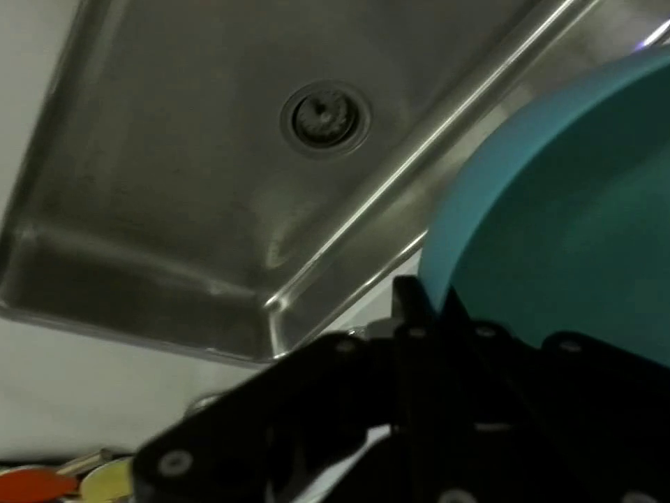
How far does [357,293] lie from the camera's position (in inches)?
28.22

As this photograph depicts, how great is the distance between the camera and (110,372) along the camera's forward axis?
0.73 metres

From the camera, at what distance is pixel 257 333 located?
0.80 metres

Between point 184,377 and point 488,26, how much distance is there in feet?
2.05

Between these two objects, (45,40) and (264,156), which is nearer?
(45,40)

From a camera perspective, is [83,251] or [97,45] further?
[83,251]

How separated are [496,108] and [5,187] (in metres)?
0.51

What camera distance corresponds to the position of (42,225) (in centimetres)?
65.5

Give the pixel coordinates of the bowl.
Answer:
(622, 223)

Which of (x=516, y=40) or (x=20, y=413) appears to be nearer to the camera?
(x=516, y=40)

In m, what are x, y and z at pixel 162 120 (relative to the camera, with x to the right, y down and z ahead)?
(-0.198, -0.150, 0.585)

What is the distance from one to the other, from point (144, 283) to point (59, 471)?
16.83 inches

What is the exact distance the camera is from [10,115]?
0.42m

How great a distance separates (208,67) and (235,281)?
1.177 ft

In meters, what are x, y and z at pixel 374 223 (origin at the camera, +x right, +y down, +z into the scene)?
(0.055, -0.039, 0.713)

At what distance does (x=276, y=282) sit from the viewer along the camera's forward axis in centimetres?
81.9

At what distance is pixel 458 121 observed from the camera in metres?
0.60

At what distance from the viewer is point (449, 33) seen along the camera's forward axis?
550mm
